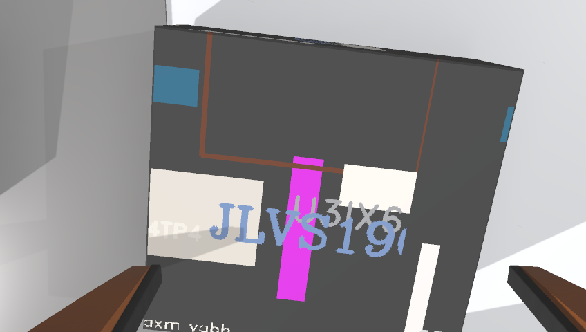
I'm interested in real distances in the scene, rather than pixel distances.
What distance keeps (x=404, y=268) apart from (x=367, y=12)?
11.2cm

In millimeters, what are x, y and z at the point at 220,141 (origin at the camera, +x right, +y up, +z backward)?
(-27, 9, -185)

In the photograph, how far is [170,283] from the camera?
20.1 centimetres

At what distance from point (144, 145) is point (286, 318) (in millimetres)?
105

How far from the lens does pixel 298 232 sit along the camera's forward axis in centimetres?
19.4

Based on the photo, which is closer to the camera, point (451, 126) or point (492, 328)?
point (451, 126)

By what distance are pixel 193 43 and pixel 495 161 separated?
11.8 cm

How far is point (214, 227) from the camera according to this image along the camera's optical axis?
194mm

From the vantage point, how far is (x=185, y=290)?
0.20 meters

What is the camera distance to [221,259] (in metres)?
0.20

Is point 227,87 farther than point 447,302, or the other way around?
point 447,302

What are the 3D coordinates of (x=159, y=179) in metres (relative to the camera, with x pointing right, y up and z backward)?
(-0.050, -0.005, -0.189)

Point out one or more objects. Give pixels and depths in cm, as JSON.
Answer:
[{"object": "box", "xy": [318, 182], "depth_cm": 18.9}]

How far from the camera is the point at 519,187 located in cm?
24.5

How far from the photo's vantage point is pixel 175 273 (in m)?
0.20

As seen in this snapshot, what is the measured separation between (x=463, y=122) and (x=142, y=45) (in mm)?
143

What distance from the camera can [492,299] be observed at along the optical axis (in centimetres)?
26.3

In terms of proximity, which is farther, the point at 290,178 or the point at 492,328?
the point at 492,328
